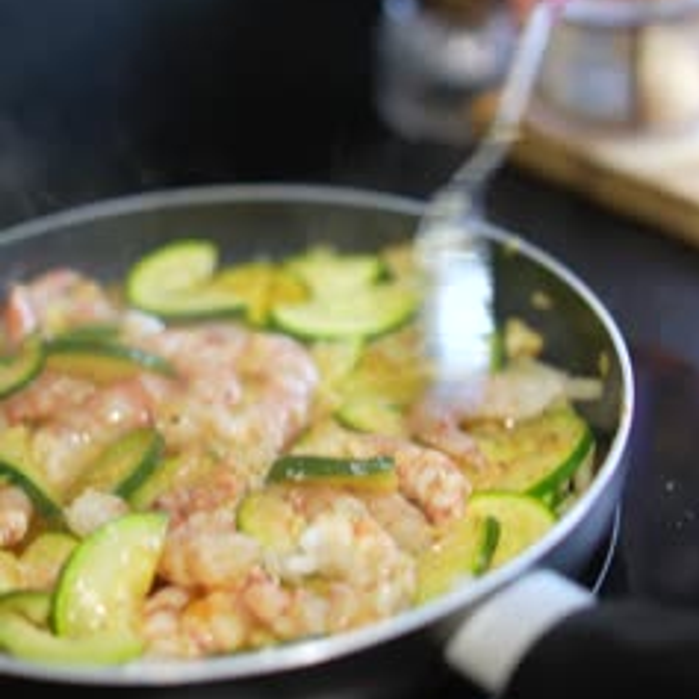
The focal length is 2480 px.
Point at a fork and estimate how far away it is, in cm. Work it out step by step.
Pixel: (467, 240)
Endpoints: (435, 408), (535, 7)
Apparent size = √((535 − 435)² + (408 − 7)²) = 413 px
Real size ≈ 14.0 cm
Depth = focal length × real size / apparent size = 2480 × 14.0 / 413 = 84.1 cm
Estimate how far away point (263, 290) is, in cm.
85.9
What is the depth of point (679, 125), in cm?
94.1
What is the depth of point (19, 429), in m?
0.765
